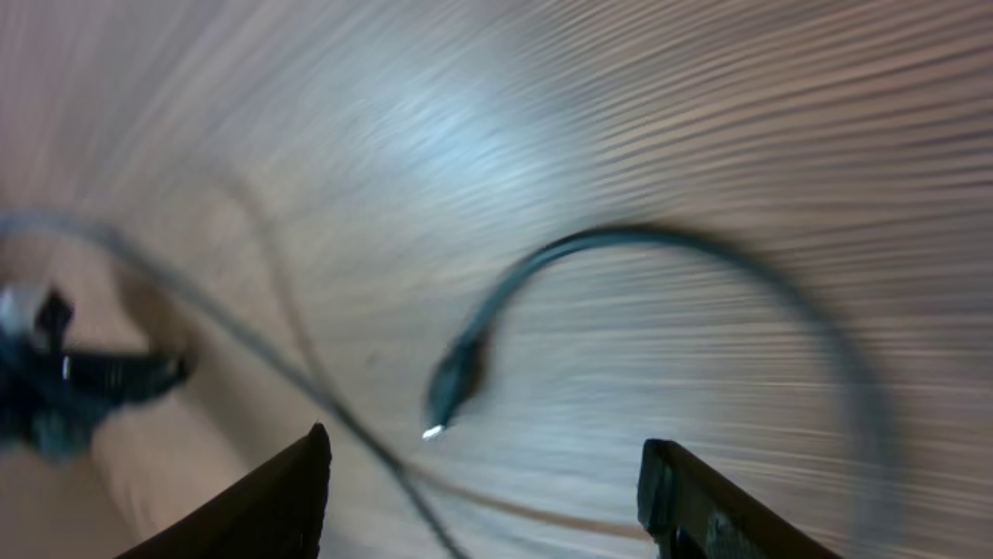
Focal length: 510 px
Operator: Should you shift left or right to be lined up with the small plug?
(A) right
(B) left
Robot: B
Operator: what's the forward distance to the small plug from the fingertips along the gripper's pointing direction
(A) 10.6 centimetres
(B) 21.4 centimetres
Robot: A
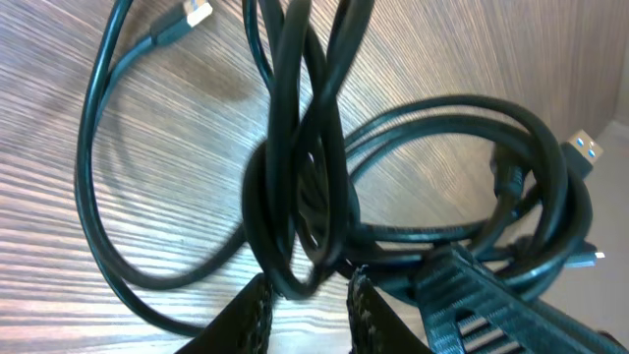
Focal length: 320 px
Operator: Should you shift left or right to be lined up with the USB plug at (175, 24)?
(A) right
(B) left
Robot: B
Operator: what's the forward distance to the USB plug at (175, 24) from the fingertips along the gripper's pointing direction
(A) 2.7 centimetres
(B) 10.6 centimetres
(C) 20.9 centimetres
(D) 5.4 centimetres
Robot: B
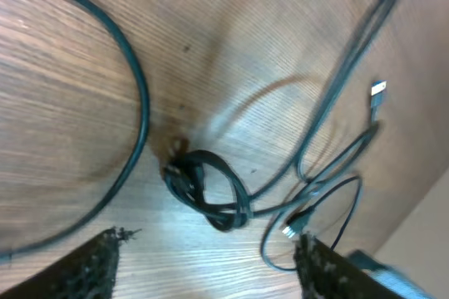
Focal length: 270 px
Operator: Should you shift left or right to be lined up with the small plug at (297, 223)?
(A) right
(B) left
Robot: A
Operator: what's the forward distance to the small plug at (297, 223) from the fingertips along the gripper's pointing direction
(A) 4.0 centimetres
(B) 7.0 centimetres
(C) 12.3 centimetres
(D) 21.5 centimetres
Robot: D
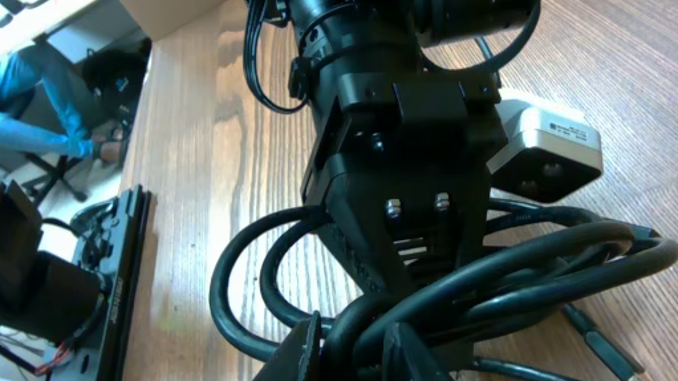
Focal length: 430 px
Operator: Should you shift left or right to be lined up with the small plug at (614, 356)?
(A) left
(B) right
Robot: B
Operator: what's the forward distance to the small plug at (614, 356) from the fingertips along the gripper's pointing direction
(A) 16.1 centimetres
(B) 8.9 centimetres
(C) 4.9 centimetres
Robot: B
